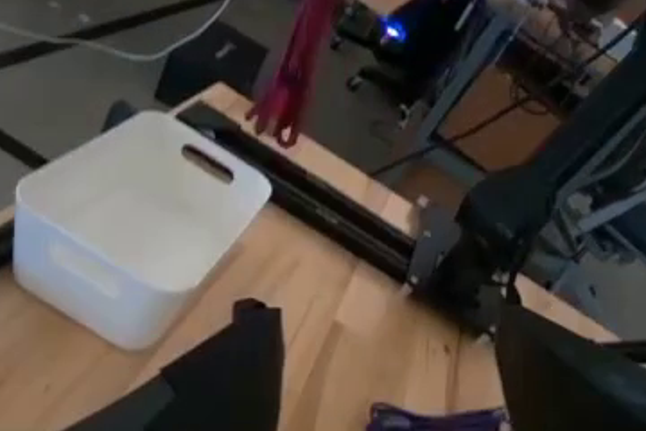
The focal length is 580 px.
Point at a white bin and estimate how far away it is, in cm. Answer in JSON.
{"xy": [131, 218], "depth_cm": 52.7}
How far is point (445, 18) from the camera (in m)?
3.187
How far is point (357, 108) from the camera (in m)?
3.217
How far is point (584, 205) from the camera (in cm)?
241.0
